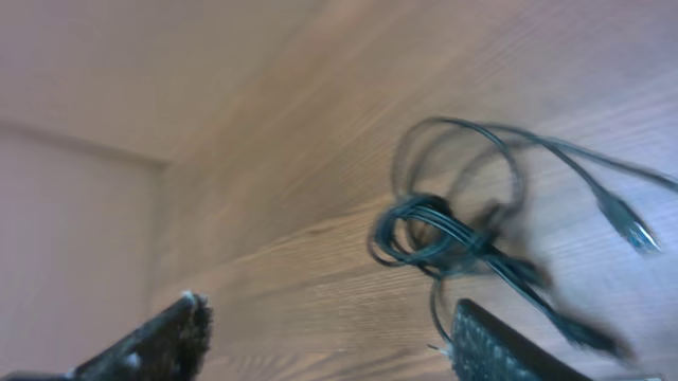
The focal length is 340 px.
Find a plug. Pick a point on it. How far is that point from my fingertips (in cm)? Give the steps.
Where the fingertips would meet: pixel (335, 314), depth ≈ 9.5 cm
Plug: pixel (629, 225), depth ≈ 23.4 cm
Ahead = object depth − fingertip depth = 23.4 − 9.5 = 13.9 cm
Right of the fingertips ≈ 20.3 cm
Down from the fingertips ≈ -0.9 cm
Straight-line distance = √(ahead² + right² + down²) = √(13.9² + 20.3² + (-0.9)²) = 24.6 cm
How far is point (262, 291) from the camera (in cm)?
54.6
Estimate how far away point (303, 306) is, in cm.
46.5
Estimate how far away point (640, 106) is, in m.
0.24
